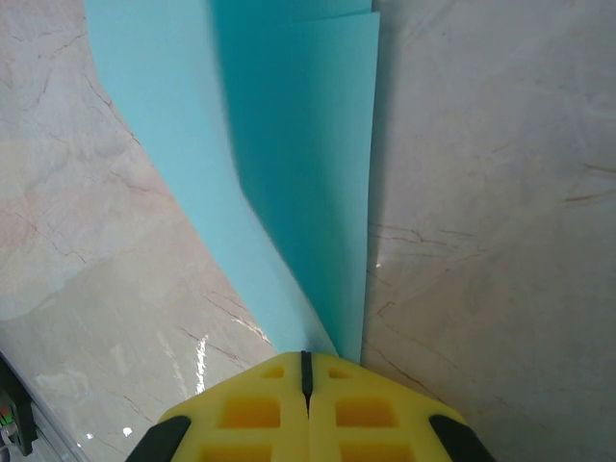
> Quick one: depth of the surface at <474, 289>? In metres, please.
0.065 metres
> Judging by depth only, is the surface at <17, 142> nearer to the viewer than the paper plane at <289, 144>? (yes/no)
No
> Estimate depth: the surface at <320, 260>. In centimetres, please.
8.2 centimetres
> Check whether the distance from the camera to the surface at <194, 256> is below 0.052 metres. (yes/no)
No
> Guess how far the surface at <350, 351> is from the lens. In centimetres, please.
8.5 centimetres
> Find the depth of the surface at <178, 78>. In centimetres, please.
9.7 centimetres
